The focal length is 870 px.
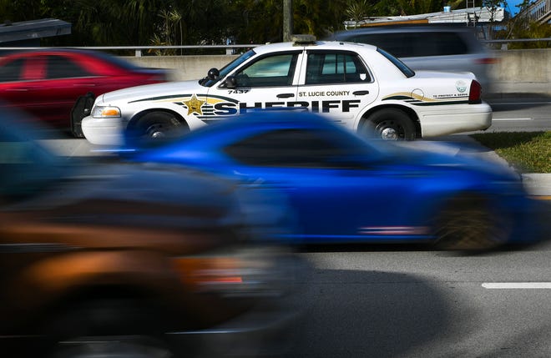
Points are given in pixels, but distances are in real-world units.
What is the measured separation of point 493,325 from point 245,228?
2.17m

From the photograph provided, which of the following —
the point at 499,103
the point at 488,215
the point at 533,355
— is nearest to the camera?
the point at 533,355

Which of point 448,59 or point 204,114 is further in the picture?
point 448,59

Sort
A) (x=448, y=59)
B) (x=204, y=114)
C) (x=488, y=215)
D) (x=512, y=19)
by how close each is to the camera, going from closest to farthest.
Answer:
(x=488, y=215), (x=204, y=114), (x=448, y=59), (x=512, y=19)

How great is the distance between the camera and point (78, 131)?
42.8 feet

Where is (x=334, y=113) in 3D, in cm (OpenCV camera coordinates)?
(79, -88, 1157)

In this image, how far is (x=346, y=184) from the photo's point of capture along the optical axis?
22.9 ft

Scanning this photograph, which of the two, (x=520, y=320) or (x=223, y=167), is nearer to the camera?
(x=520, y=320)

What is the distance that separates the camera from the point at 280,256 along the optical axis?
429 cm

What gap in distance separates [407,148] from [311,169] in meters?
1.19

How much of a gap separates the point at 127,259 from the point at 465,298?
310 centimetres

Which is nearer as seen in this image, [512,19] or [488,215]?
[488,215]

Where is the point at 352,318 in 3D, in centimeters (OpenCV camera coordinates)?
(51, 92, 573)

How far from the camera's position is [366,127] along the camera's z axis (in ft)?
38.4

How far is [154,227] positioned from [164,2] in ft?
81.6

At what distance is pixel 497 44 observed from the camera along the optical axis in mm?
23844

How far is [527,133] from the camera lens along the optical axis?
1365cm

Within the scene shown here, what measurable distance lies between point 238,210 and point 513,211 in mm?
3680

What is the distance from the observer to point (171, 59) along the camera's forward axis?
21.5 meters

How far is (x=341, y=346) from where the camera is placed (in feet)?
17.0

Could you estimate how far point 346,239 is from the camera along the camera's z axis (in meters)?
7.09

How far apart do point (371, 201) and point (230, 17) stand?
23246mm

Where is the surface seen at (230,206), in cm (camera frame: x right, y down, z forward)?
(-23, 14, 432)
